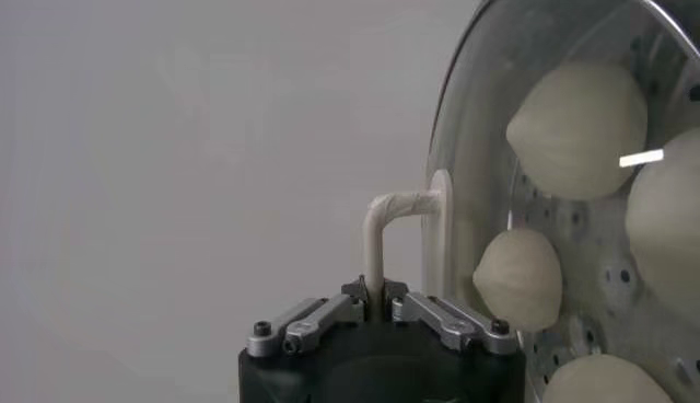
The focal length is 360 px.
- Looking at this photo, what's the depth of the spot at pixel <30, 150>, in centimeters?
- The depth is 49.4 centimeters.
- what is distance of the spot at pixel <118, 370> to the camera
Answer in centimeters.
- 46.5 centimeters, roughly.
- How far apart are the spot at pixel <127, 85> and the spot at pixel <118, 370> in real space, point to point, in centimeters?
- Roughly 39.5 centimeters in a straight line.
- What's the length of the vector from the spot at pixel <345, 88> to the spot at pixel <438, 71>, in centimeters?
- approx 15.3 centimeters
- Could you estimate how far the spot at pixel <438, 71> is from the camera, in centimeters?
- Roughly 58.1 centimeters from the viewpoint.
- Measure how far the spot at pixel <56, 188> and the spot at pixel <30, 150> are from each other. Answer in centimeters.
- About 6.6 centimeters, straight-line.
- Less than 22 centimeters from the camera: is that where the spot at pixel <328, 159> is? (yes/no)
- no
- Compute the depth of the spot at pixel <345, 88> in camera coordinates. Answer in centimeters.
- The camera is 57.0 centimeters from the spot at pixel <345, 88>.
